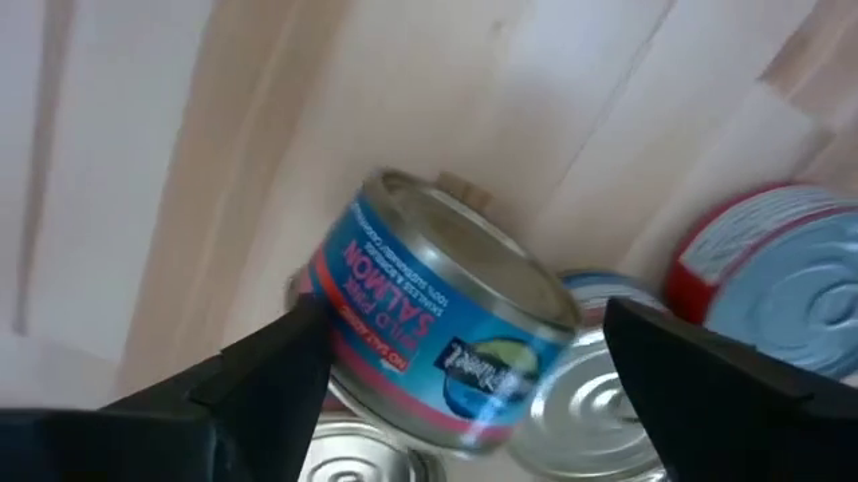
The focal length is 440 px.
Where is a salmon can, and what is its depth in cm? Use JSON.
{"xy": [457, 319], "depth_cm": 9.4}
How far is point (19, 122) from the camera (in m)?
0.14
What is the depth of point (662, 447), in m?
0.09
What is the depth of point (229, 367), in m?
0.07
